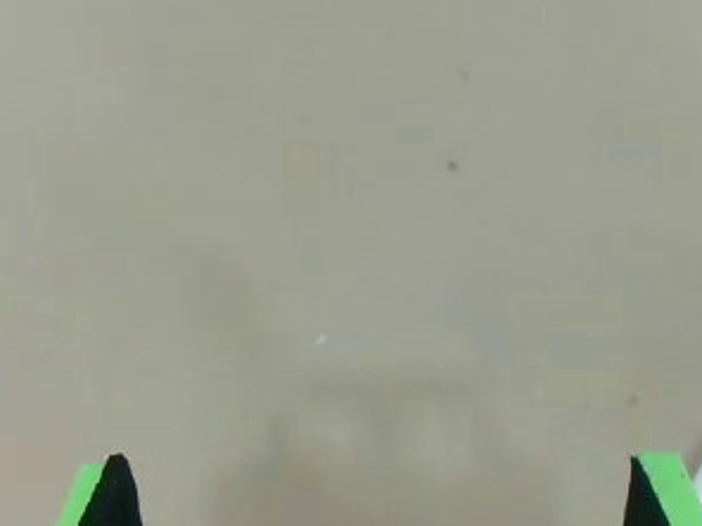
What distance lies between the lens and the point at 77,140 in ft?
1.488

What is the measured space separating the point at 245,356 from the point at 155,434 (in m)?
0.061

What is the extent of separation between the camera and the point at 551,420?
0.418 m

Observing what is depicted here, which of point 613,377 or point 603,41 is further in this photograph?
point 603,41

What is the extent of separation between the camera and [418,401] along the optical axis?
42.2cm

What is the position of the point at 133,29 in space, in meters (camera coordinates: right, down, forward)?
(-0.123, -0.131, 0.466)

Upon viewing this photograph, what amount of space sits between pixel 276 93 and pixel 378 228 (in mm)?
92

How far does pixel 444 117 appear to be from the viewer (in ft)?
1.477

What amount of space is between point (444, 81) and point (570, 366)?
164mm

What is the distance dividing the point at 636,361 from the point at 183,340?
0.756 feet

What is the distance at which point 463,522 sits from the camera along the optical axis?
0.410 metres

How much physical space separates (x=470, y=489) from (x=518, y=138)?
18.3cm

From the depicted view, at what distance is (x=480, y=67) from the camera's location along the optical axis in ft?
1.494

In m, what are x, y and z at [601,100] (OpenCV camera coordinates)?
(0.136, -0.088, 0.450)

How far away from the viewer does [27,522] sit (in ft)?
1.360

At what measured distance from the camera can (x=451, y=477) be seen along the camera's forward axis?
414mm

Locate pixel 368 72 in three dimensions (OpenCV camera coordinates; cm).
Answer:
(0.9, -10.2, 45.7)

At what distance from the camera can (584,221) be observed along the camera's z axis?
43.8 centimetres

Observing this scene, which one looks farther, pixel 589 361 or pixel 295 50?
pixel 295 50

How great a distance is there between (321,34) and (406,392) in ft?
0.649
